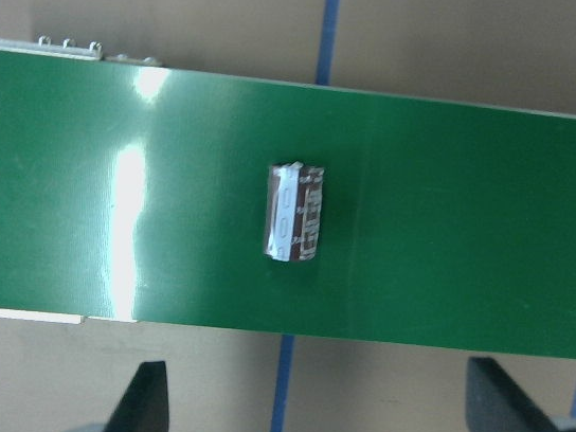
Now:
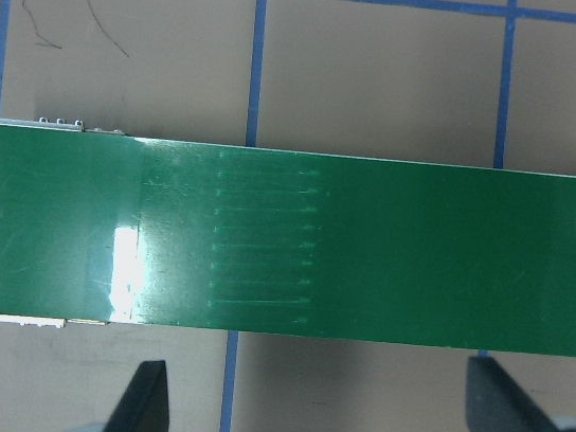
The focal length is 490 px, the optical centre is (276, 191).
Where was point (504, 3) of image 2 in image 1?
out of view
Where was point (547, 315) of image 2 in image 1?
out of view
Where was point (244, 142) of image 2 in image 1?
[312, 76]
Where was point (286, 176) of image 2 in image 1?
[384, 129]
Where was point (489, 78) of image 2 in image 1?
out of view
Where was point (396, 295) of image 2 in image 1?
[521, 293]
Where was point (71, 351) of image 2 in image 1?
[91, 336]
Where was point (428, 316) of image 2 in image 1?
[560, 319]
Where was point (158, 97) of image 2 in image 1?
[198, 10]
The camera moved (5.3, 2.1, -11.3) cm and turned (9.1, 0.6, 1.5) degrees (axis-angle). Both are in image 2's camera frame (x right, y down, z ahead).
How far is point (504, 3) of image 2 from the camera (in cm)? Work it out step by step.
Same point in image 1: out of view, so can't triangulate
Estimated depth ≈ 48.1 cm
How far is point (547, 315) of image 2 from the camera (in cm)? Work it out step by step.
Same point in image 1: out of view, so can't triangulate
Estimated depth ≈ 40.7 cm
